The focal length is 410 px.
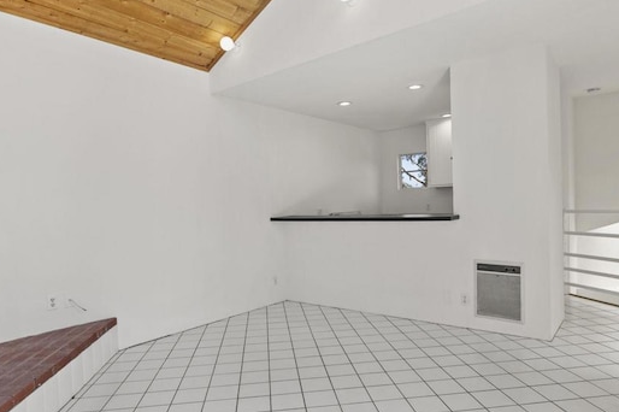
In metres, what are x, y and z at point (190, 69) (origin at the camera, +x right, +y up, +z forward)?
(-1.17, 1.35, 4.02)

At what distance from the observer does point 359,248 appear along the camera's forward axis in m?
4.37

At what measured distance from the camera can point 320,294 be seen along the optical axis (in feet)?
15.5

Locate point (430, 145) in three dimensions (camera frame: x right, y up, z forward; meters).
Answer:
(1.73, 0.87, 5.75)

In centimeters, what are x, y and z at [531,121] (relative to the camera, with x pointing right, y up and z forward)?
(179, 69, 321)

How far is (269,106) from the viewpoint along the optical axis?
4.87 meters

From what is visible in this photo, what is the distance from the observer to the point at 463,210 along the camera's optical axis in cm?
361

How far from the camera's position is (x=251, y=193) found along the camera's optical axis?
461 centimetres

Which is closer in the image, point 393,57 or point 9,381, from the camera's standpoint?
point 9,381

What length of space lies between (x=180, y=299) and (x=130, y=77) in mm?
2044

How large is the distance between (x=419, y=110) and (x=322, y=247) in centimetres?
225

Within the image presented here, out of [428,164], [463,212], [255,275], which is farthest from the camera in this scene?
[428,164]

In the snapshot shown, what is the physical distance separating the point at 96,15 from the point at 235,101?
1.62m

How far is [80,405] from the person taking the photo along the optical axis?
249 cm

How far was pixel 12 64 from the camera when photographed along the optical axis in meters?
2.87

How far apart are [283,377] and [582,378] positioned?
1871 mm

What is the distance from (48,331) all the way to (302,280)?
102 inches

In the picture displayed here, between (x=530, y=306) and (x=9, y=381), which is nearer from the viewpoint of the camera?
(x=9, y=381)

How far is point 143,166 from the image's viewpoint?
3.63m

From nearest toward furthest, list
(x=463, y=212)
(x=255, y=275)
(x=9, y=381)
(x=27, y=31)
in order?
(x=9, y=381)
(x=27, y=31)
(x=463, y=212)
(x=255, y=275)

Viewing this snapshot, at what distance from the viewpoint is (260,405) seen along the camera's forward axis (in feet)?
7.79

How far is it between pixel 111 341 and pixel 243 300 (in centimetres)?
148

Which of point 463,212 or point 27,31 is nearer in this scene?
point 27,31
